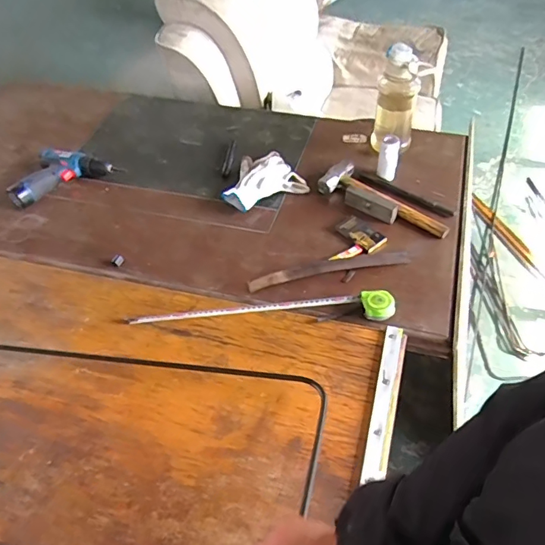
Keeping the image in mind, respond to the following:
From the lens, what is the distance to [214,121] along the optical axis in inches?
52.56

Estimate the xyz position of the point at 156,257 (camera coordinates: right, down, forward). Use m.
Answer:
(-0.237, -0.029, 1.006)

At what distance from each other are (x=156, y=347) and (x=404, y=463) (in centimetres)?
94.6

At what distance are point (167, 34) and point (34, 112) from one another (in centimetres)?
43.6

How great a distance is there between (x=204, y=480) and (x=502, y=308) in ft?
4.900

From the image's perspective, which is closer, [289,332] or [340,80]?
[289,332]

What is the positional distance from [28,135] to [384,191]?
3.136ft

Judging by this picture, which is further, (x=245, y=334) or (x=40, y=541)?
(x=245, y=334)

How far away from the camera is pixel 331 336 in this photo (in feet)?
2.772

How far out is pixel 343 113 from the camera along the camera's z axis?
224.1cm

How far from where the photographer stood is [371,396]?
0.766 m

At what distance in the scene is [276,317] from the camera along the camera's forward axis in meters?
0.883

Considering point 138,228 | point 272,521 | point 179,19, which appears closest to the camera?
point 272,521

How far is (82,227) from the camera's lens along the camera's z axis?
1076 mm

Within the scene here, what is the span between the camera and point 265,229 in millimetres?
1046

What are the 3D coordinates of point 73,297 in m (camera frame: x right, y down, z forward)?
(-0.379, 0.051, 0.946)

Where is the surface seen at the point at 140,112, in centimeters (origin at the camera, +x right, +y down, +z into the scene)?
(-35.4, -43.0, 137.1)

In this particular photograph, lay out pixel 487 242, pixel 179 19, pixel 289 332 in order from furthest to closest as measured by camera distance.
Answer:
pixel 487 242
pixel 179 19
pixel 289 332

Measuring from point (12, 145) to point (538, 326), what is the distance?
5.894ft

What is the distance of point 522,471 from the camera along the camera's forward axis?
0.264 m

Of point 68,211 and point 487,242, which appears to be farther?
point 487,242

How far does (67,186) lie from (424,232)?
33.01 inches

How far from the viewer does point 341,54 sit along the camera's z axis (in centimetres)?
213.1
